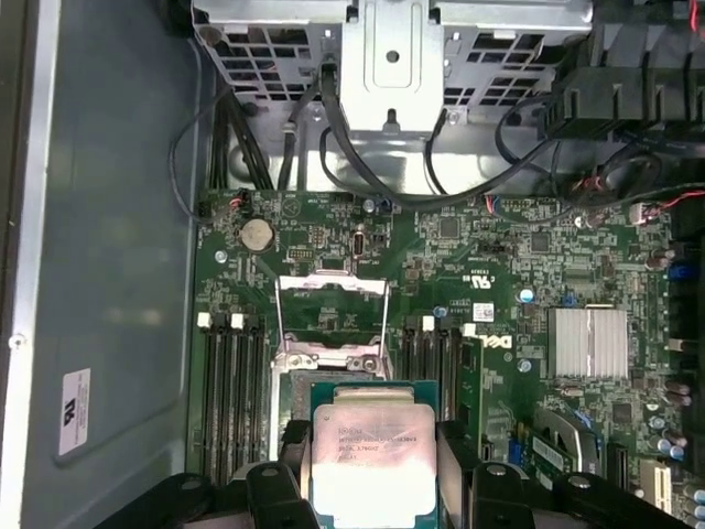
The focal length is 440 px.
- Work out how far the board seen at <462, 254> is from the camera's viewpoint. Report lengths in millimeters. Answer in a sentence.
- From where the picture was taken, the board seen at <462, 254> is about 279 mm away.
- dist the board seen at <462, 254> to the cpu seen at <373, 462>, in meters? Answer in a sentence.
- In the real scene, the board seen at <462, 254> and the cpu seen at <373, 462> are separated by 0.161 m, point to point.
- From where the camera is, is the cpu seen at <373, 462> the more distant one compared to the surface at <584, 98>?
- No
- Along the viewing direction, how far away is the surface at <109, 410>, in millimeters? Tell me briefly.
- The surface at <109, 410> is at a depth of 192 mm.
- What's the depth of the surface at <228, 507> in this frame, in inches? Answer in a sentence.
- The surface at <228, 507> has a depth from the camera of 3.9 in.
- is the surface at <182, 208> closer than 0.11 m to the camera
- No
